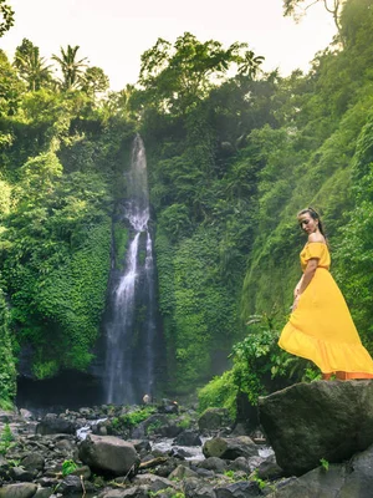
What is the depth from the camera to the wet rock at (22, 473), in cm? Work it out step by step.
Edge pixels: (8, 474), (35, 474)
True size parallel to the image plane: about 38.2 cm
Size in pixels = 35 - 8 = 27 px
Focal length: about 440 px
Distance from the camera = focal length * true size / size in pixels = 440 * 38.2 / 27 = 622.5 cm
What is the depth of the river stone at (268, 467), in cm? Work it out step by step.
Edge pixels: (257, 477), (278, 465)
True size parallel to the image plane: about 26.4 cm
Size in pixels = sqrt((278 - 257)^2 + (477 - 465)^2) = 24 px
Distance from the camera = focal length * true size / size in pixels = 440 * 26.4 / 24 = 484.0 cm
